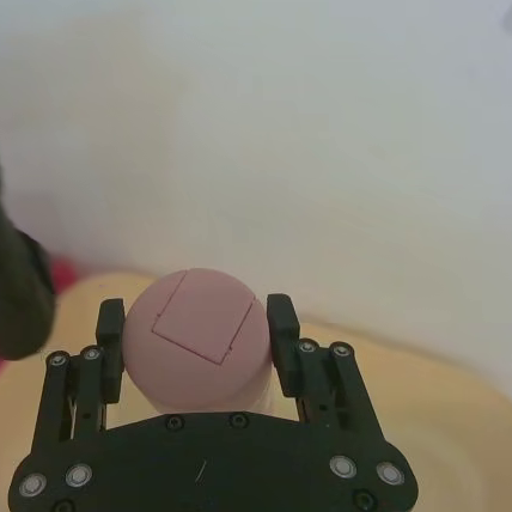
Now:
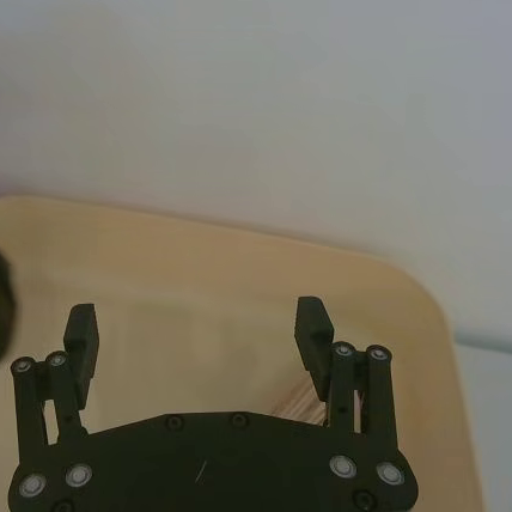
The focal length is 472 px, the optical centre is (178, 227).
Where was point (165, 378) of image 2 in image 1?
hidden
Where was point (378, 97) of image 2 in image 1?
[483, 231]
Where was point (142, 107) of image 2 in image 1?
[247, 209]
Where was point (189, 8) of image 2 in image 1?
[309, 137]
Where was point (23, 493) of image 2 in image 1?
on the gripper
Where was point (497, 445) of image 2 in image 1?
out of view
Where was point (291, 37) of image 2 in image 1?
[404, 172]
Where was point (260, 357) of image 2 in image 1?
hidden
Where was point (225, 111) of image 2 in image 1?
[328, 223]
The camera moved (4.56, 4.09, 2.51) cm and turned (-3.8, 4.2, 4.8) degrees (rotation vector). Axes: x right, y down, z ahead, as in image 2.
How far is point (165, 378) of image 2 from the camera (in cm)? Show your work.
Match in image 1: hidden, so can't triangulate
Depth by eye ≈ 32.8 cm
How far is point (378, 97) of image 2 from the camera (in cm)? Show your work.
Match in image 1: (483, 231)
Lens distortion: small
With the camera's turn undone = (483, 231) rotated by (3.8, -4.2, -4.8) degrees = (435, 177)
Shift in y = 177 - 97 = 80 px
Pixels from centre = 177 - 227 = -50 px
Depth = (focal length * move down - pixels from centre * move ahead) / shift = (472 * 4.09 - (-50) * 2.51) / 80 = (1930.48 - (-125.5)) / 80 = 2055.98 / 80 = 25.7 cm
